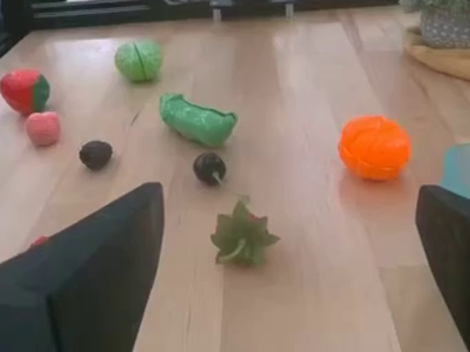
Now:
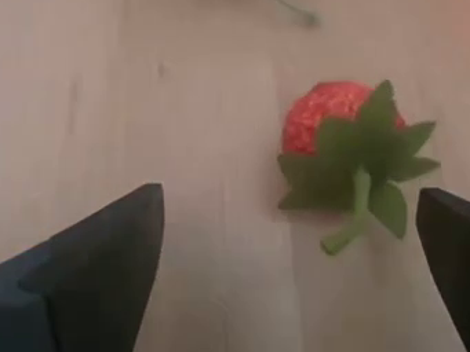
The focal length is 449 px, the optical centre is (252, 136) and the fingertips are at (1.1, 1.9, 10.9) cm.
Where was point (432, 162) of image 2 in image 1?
[276, 237]
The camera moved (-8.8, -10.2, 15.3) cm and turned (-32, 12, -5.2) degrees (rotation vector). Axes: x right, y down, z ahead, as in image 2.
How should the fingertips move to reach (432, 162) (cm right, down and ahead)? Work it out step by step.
In image 1: (276, 237)
Lens distortion: small
Without the rotation = (276, 237) rotated by (32, -12, 5.2) degrees = (180, -25)
Disparity in x = 180 - 432 = -252 px
Pixels from centre = 180 - 252 = -72 px
Depth = (focal length * move right - pixels from centre * move ahead) / disparity = (449 * (-8.8) - (-72) * 15.3) / (-252) = (-3951.2 - (-1101.6)) / (-252) = -2849.6 / (-252) = 11.3 cm
Right of the camera = (x - centre x) * depth / focal length = (432 - 252) * 11.3 / 449 = 4.5 cm
Down from the camera = (y - centre y) * depth / focal length = (162 - 136) * 11.3 / 449 = 0.7 cm
Offset = (right, down, depth) - fingertips = (4.5, 0.7, 11.3) - (1.1, 1.9, 10.9) = (3.4, -1.2, 0.4) cm
Would closing now pinch that exact spot? maybe
